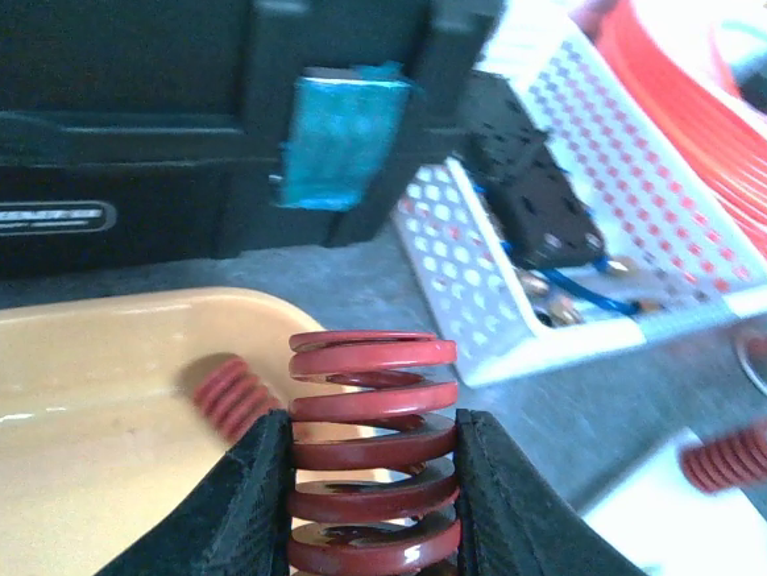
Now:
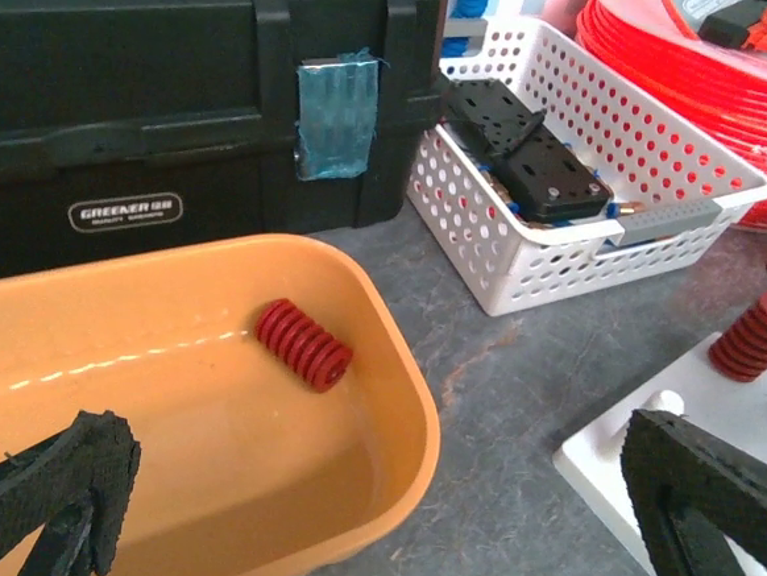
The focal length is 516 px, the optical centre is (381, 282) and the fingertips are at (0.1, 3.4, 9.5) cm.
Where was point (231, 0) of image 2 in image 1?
out of view
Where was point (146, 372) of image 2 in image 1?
[39, 435]
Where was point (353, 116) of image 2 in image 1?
[359, 145]
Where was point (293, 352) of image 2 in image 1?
[239, 436]
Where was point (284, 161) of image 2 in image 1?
[256, 178]
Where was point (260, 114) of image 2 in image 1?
[236, 127]
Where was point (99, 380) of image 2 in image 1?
out of view
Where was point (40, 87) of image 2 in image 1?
out of view
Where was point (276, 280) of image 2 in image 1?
[226, 335]
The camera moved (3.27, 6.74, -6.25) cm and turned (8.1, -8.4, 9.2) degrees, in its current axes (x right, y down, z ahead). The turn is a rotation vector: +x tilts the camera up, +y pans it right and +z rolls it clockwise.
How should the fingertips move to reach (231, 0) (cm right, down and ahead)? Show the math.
Match in image 1: out of view, so can't triangulate
Depth ~ 24.0 cm
Right of the camera ~ -7.1 cm
Down from the camera ~ -13.3 cm
From the fingertips = (right, down, depth) - fingertips = (-7.1, -13.3, 24.0) - (0.1, 3.4, 9.5) = (-7.2, -16.7, 14.5) cm
If I closed now, would that point be between the fingertips? no
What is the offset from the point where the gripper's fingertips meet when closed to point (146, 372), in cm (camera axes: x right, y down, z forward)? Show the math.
Match in image 1: (39, 435)
Lens distortion: small
Without the rotation = (39, 435) rotated by (-8.1, 8.4, -9.2) degrees = (156, 549)
Parallax in y = 549 - 372 = 177 px
Pixels from centre = 549 - 282 = 267 px
Depth = (focal length * move down - pixels from centre * move ahead) / parallax = (516 * 6.74 - 267 * (-6.25)) / 177 = (3477.84 - (-1668.75)) / 177 = 5146.59 / 177 = 29.1 cm
Right of the camera = (x - centre x) * depth / focal length = (146 - 381) * 29.1 / 516 = -13.3 cm
Down from the camera = (y - centre y) * depth / focal length = (372 - 282) * 29.1 / 516 = 5.1 cm
From the fingertips = (right, down, depth) - fingertips = (-13.3, 5.1, 29.1) - (0.1, 3.4, 9.5) = (-13.4, 1.7, 19.6) cm
If I closed now, would that point be between the fingertips? no
